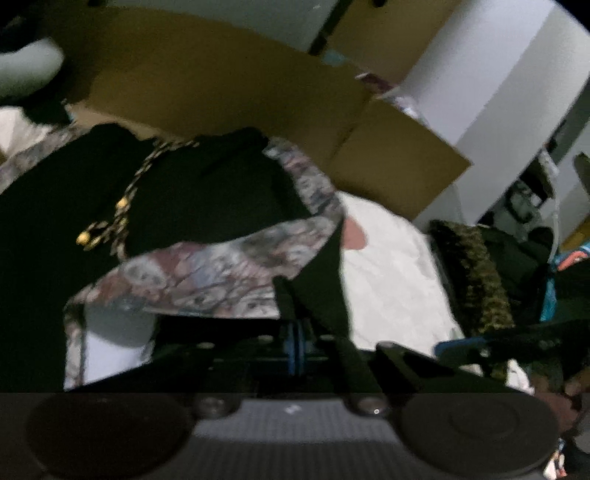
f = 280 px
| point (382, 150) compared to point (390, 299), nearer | Point (390, 299). |
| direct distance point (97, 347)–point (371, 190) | 49 cm. |
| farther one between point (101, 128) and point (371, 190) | Point (371, 190). |
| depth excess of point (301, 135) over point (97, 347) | 26 cm. |
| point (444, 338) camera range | 36 cm. |
